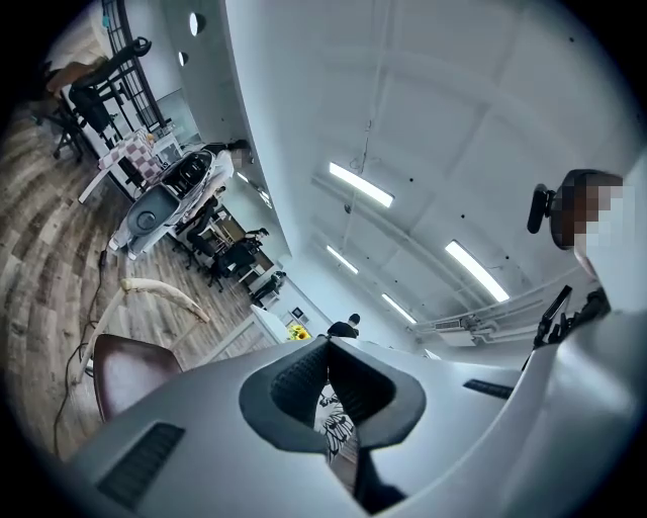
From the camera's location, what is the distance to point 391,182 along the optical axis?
2.701m

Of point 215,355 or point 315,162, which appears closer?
point 215,355

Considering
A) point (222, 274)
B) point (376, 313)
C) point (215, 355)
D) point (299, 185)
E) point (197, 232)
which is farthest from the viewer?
point (376, 313)

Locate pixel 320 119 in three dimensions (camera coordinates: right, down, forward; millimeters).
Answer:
(-79, -3023, 2641)

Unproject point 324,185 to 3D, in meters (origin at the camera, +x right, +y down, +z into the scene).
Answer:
(-0.018, -2.029, 3.950)

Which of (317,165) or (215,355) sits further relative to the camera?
(317,165)

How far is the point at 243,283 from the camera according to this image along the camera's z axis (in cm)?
529.6

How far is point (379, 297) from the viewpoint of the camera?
4.989 meters

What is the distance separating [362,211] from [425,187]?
1532 mm

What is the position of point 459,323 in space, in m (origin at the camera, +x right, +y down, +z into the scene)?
(2.916, 1.369, 2.567)

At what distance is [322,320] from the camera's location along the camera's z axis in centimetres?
481.6

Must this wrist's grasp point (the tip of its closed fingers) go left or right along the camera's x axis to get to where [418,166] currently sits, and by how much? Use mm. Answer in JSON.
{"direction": "right", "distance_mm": 1579}

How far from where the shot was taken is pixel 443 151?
66.91 inches

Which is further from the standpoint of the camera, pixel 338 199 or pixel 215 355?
pixel 338 199

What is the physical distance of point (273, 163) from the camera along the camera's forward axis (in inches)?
117.20

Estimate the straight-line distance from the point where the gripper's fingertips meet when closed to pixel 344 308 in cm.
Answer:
515.7

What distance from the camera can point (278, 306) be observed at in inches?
195.89

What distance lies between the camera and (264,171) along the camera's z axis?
9.635ft

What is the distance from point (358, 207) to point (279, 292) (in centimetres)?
372.8

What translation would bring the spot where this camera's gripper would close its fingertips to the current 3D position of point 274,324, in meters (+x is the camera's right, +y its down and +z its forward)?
(-0.432, 0.489, 1.104)

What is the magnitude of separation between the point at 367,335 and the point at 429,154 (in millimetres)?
4994

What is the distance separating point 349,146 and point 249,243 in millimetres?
2878

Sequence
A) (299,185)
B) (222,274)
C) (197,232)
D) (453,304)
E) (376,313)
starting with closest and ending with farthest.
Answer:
(197,232), (222,274), (453,304), (299,185), (376,313)

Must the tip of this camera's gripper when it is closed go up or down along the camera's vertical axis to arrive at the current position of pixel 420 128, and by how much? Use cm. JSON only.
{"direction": "up", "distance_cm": 208.3}

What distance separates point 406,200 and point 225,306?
160.02 inches

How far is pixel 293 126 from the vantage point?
263.2cm

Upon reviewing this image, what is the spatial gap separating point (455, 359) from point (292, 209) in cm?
602.0
